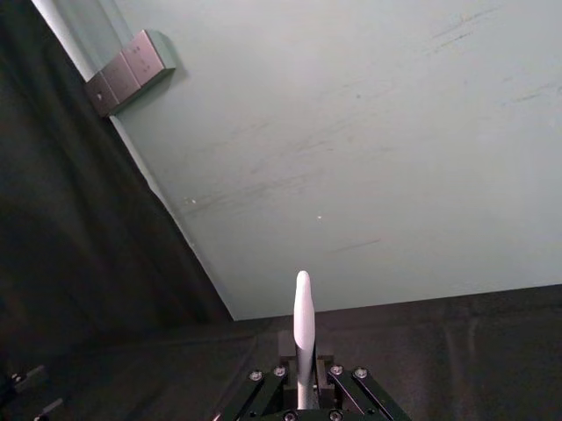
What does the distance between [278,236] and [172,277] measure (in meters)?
0.337

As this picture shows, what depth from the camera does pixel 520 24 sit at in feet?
1.683

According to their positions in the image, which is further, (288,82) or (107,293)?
(107,293)

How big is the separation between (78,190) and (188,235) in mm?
300

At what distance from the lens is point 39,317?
0.800m

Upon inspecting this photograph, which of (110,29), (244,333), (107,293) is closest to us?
(244,333)

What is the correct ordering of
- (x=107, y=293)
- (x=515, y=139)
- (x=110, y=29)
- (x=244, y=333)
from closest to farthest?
(x=244, y=333)
(x=515, y=139)
(x=110, y=29)
(x=107, y=293)

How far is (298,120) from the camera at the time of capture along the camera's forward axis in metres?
0.714

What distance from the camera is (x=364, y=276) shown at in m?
0.804

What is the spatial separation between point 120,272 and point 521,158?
926mm

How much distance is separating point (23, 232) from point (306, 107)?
70.3 cm

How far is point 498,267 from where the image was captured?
67.5 cm

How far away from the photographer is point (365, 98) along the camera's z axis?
643 millimetres

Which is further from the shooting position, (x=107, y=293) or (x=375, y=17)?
(x=107, y=293)

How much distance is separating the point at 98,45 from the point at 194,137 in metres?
0.324

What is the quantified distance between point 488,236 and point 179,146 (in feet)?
2.353

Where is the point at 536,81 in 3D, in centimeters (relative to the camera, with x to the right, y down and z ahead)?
(39.8, -20.2, 53.2)

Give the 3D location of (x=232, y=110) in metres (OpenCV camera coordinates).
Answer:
(-0.106, -0.225, 0.766)

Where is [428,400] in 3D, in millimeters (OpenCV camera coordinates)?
(132, 170, 307)

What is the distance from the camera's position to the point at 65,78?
850 mm

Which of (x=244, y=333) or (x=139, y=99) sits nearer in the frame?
(x=244, y=333)

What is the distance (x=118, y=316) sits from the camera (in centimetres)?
90.3

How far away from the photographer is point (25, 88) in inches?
31.81
